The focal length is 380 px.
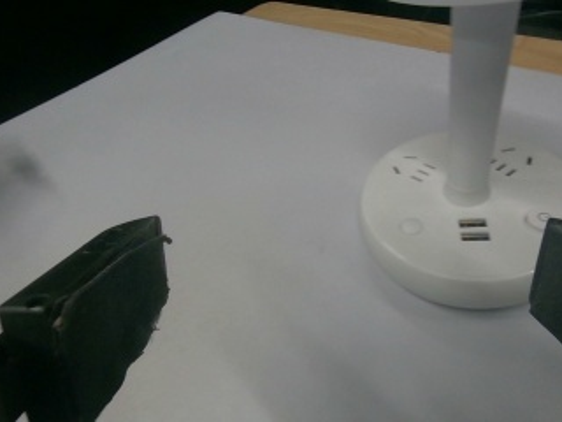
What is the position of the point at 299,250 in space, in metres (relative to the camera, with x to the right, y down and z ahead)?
(0.012, 0.025, 0.242)

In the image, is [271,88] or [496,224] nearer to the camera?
[496,224]

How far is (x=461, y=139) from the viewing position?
0.17 metres

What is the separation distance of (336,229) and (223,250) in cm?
7.7

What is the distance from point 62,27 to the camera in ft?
1.83

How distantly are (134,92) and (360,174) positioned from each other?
1.091 feet

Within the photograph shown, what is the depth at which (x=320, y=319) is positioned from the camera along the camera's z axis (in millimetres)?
206

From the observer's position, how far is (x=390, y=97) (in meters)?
0.33

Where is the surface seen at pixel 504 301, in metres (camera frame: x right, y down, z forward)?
(0.104, 0.042, 0.169)

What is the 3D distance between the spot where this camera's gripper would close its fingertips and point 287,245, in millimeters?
138

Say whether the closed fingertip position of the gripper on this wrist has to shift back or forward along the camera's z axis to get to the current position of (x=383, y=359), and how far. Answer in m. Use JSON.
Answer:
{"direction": "forward", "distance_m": 0.071}

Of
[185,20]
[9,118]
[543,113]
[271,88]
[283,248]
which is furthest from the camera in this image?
[185,20]

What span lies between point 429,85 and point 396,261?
0.21m

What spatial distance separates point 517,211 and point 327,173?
0.14 meters

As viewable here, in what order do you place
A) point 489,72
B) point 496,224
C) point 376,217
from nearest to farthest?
point 489,72 < point 496,224 < point 376,217

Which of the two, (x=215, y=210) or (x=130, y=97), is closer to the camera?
(x=215, y=210)

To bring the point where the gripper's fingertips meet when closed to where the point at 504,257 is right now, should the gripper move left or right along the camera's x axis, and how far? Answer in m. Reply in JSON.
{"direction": "right", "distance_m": 0.086}

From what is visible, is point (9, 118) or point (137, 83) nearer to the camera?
point (137, 83)

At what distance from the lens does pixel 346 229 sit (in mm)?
243

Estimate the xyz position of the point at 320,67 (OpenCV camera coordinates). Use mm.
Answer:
(43, -152, 403)

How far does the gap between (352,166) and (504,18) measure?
0.16 metres

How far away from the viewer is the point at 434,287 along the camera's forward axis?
0.18 metres

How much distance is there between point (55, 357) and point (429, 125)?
0.29m

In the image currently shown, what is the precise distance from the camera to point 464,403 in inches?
6.28

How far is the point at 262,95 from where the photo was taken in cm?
39.3

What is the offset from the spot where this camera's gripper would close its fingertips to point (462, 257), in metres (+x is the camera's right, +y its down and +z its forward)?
(0.069, 0.016, 0.063)

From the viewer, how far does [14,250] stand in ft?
1.04
